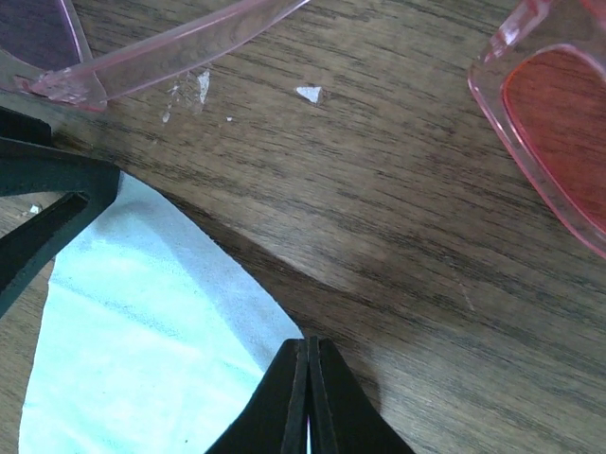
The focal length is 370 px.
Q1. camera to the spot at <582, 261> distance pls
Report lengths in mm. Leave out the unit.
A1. 105

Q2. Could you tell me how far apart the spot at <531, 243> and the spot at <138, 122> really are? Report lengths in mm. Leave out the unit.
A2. 134

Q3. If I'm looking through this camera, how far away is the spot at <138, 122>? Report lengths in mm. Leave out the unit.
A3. 131

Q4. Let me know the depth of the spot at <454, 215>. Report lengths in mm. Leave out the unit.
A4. 111

